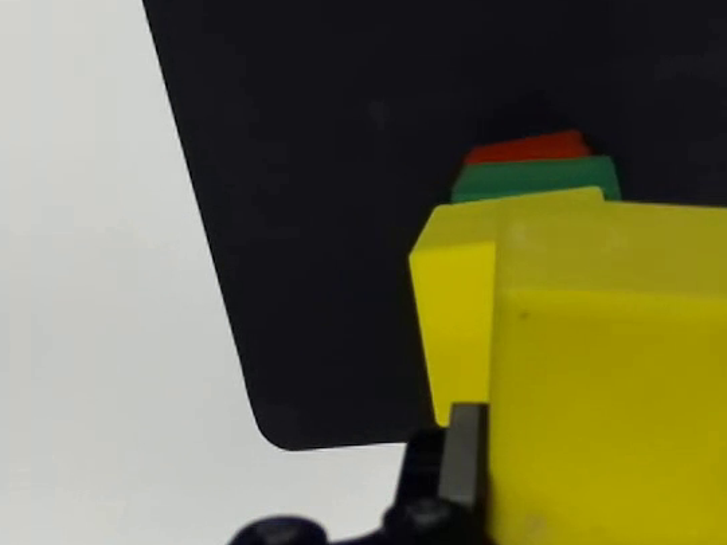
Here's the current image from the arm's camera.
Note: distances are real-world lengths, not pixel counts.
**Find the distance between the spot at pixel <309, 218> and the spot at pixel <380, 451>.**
0.132 metres.

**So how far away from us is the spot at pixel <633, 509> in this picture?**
0.141 metres.

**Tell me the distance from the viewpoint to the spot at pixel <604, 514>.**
0.143 metres.

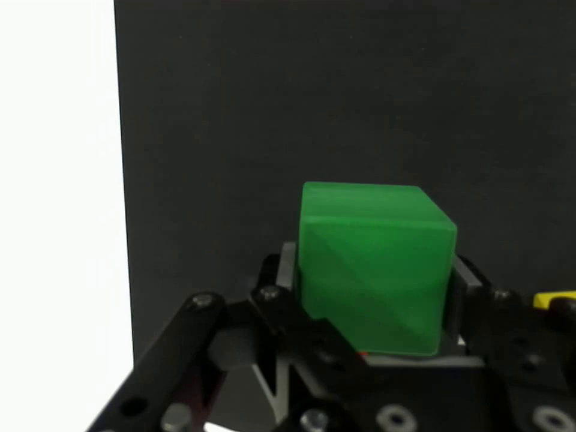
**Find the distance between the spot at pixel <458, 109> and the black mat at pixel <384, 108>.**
0.041 metres.

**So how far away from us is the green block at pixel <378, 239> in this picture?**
0.146 metres.

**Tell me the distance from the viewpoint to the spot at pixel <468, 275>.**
0.144 metres.

